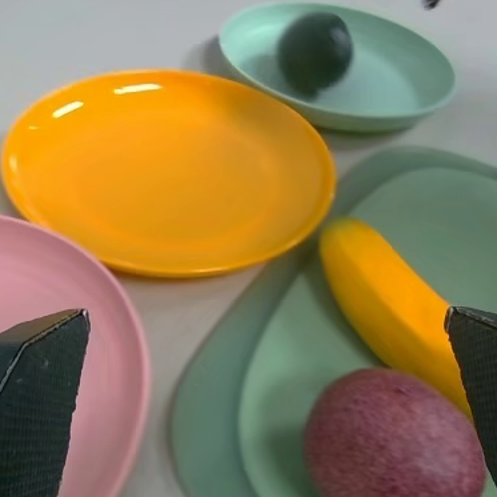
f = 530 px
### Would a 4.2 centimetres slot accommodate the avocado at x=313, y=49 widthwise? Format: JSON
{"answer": false}

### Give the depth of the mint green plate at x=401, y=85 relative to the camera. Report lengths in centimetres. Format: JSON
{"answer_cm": 43.0}

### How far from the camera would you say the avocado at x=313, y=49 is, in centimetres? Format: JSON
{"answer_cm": 37.9}

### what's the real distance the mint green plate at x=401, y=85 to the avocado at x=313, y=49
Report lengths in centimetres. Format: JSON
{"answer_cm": 9.7}

